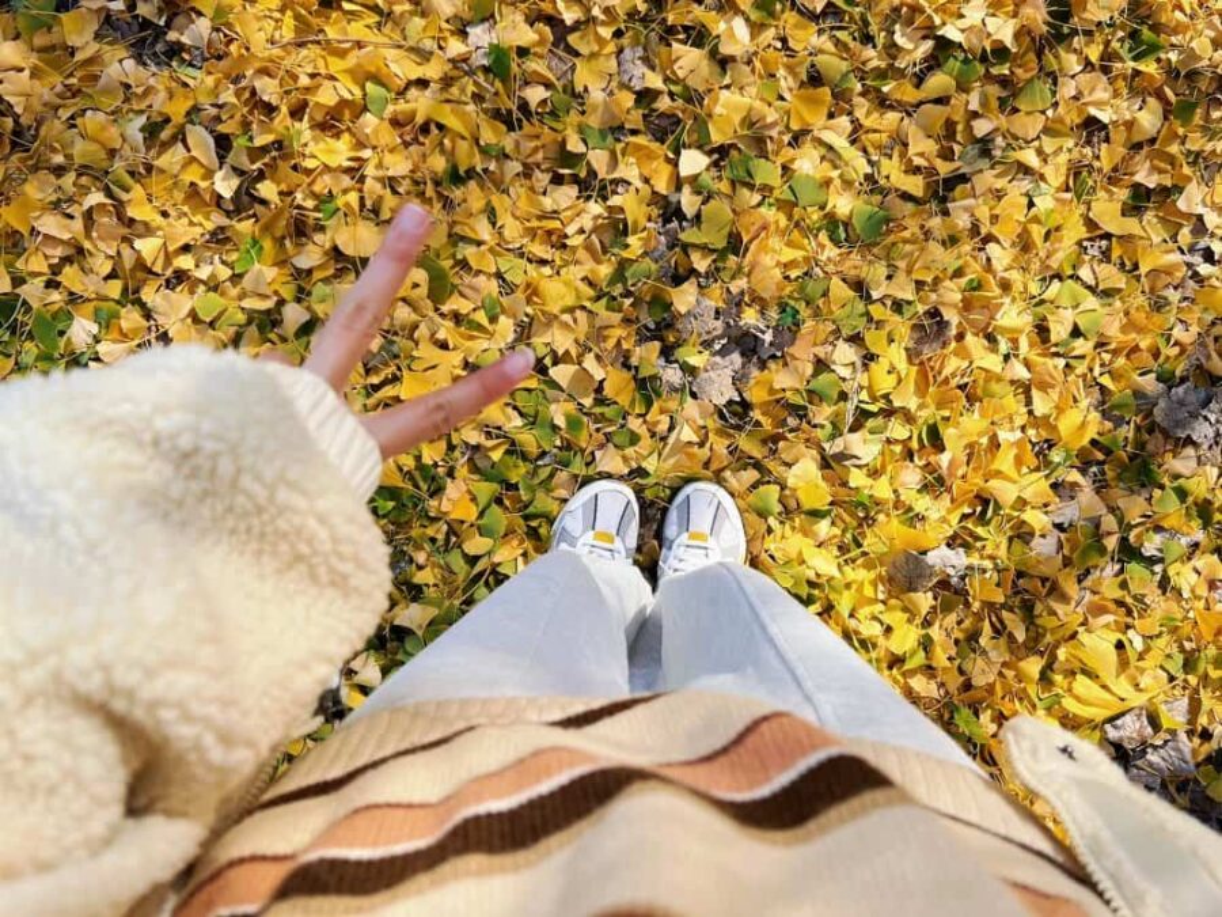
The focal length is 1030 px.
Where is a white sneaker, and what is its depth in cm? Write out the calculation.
Location: (701, 530)
Endpoints: (660, 579), (729, 495)
Size in pixels = √((729 - 660)² + (579 - 495)²) = 109 px
Actual size ≈ 11.7 cm
Depth = focal length × actual size / size in pixels = 1030 × 11.7 / 109 = 110.6 cm
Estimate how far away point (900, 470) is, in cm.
112.5
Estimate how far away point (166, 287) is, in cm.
108.4
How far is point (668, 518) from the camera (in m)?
1.134
